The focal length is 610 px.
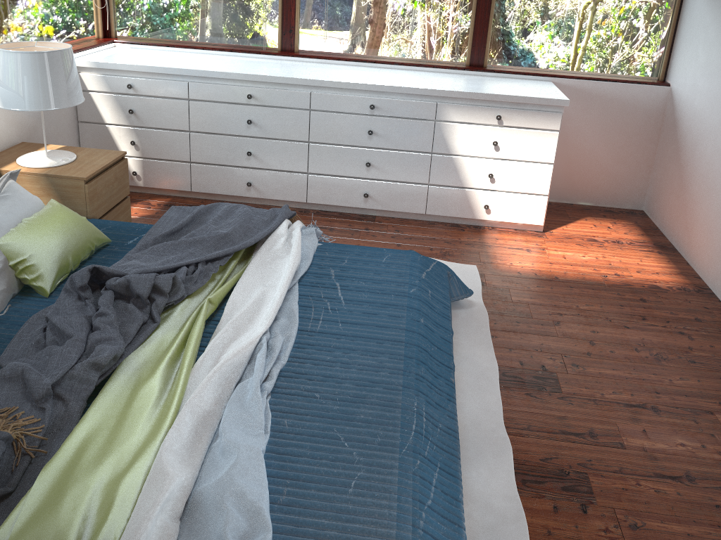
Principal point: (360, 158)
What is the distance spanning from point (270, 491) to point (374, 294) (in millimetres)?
1038

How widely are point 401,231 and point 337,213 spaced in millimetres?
466

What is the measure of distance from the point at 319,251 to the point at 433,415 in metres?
1.09

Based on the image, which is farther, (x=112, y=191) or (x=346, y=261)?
(x=112, y=191)

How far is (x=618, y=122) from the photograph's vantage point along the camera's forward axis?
4.25 meters

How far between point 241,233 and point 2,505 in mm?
1354

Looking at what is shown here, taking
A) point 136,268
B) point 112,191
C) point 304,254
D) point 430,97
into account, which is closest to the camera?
point 136,268

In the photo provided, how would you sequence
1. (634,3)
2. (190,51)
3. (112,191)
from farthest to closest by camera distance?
(190,51), (634,3), (112,191)

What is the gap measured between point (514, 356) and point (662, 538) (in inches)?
35.4

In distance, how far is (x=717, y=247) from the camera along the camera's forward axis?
3341mm

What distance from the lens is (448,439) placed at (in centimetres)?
189

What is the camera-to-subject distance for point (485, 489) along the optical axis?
198cm

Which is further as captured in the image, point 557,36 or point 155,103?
point 557,36

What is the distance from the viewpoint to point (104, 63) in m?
3.87

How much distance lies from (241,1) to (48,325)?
2926 millimetres

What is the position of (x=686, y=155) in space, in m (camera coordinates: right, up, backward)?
(2.03, 0.02, -3.82)

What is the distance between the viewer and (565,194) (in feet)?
14.6

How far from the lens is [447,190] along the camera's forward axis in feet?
12.8

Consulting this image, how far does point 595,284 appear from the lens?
3344 mm

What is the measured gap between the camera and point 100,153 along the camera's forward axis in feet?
10.9

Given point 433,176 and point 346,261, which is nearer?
point 346,261

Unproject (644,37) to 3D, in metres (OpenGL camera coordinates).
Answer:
(1.93, 0.82, -4.17)

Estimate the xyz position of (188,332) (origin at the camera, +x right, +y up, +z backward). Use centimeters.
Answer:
(-59, -59, -210)
